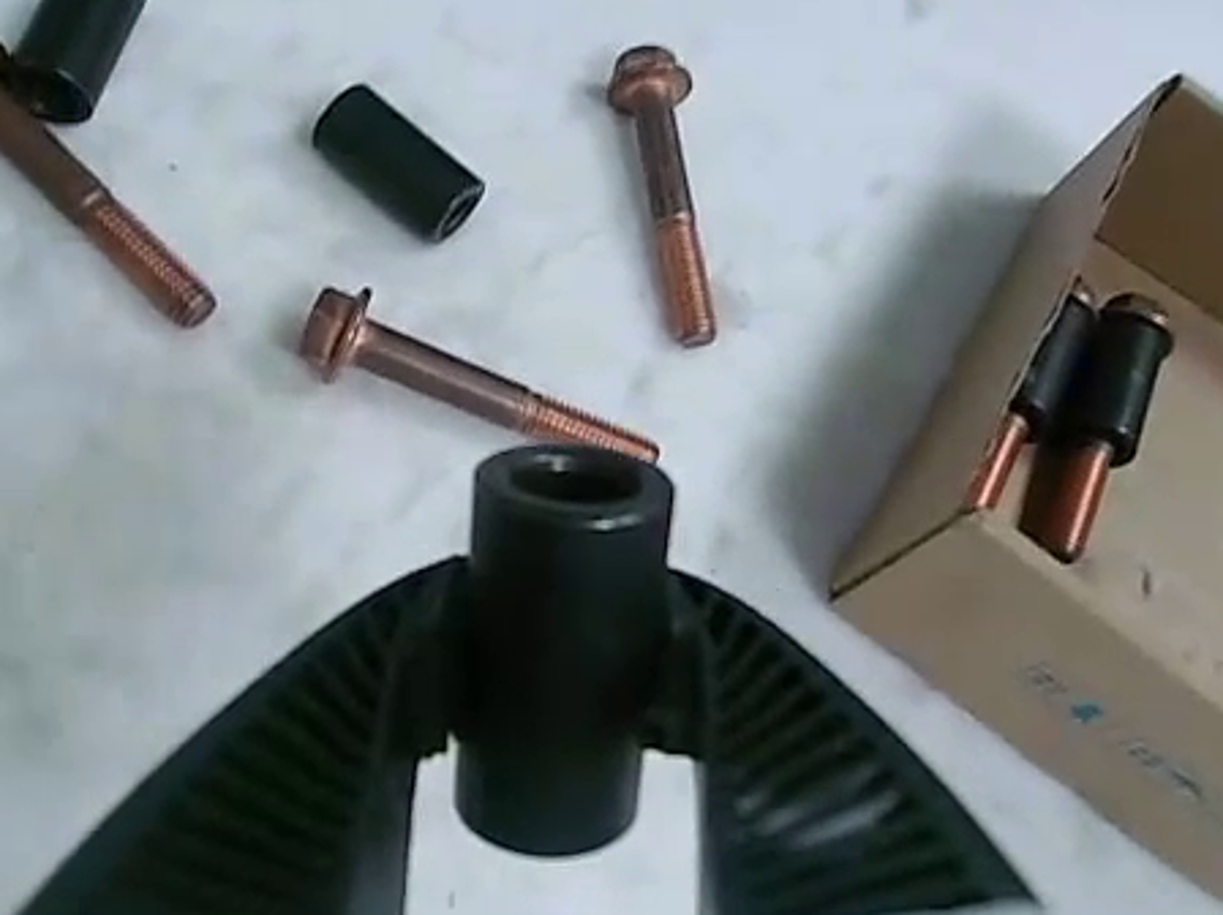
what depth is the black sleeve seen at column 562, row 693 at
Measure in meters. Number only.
0.119
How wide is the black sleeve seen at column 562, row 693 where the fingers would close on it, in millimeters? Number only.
20
